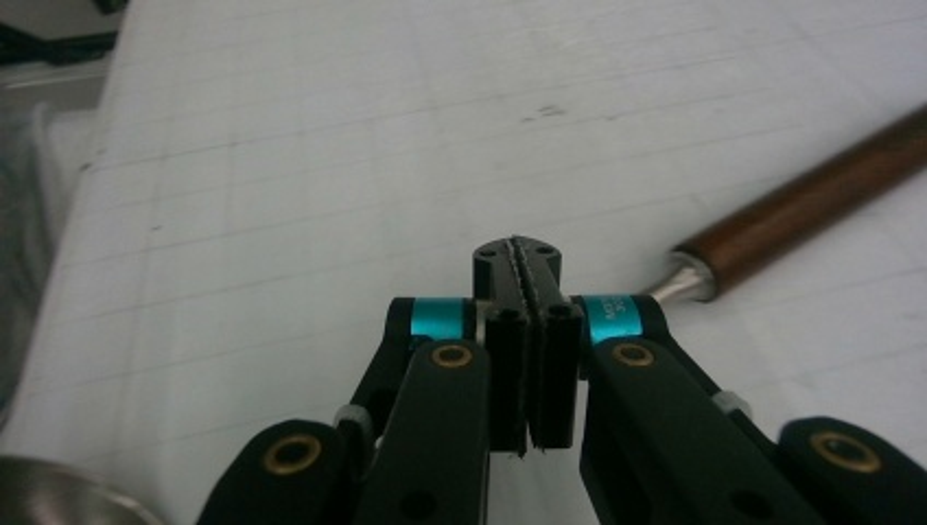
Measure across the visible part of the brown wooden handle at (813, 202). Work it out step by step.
Actual size ~ 1.5 cm
Edges: (799, 177), (826, 225)
Apparent size = sqrt((826 - 799)**2 + (225 - 177)**2) = 55 px
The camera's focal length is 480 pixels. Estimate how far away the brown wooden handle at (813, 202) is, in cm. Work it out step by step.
Distance from the camera = focal length * actual size / apparent size = 480 * 1.5 / 55 = 13.1 cm
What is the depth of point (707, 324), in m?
0.122
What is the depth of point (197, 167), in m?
0.160
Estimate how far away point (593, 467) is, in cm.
7.1
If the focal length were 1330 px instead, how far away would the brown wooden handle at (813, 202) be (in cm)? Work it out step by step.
Distance from the camera = focal length * actual size / apparent size = 1330 * 1.5 / 55 = 36.3 cm
